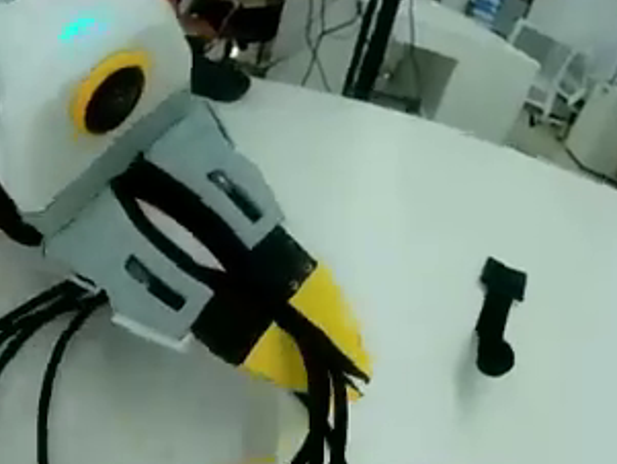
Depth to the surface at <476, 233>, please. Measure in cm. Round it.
34
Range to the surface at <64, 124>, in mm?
103
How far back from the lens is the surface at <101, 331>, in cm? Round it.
20
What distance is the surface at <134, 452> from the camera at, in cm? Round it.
15
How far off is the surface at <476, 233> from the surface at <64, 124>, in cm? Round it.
32
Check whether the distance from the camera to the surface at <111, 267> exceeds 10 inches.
Nope.
